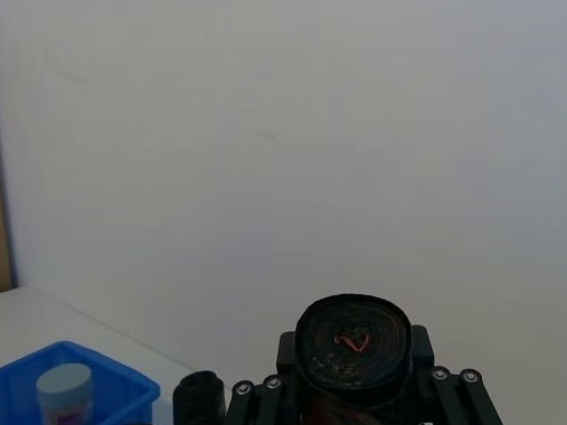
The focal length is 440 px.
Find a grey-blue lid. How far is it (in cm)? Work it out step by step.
Pixel: (66, 384)
Endpoints: (62, 365), (66, 405)
Span in the image = sqrt((66 - 62)**2 + (405 - 365)**2) = 40 px
Real span ~ 4.4 cm
Depth = focal length * real span / span in the image = 440 * 4.4 / 40 = 48.4 cm
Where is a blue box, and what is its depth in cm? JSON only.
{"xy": [125, 393], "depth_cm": 50.8}
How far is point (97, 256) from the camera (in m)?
0.696
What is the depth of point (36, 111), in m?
0.694
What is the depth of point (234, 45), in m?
0.483
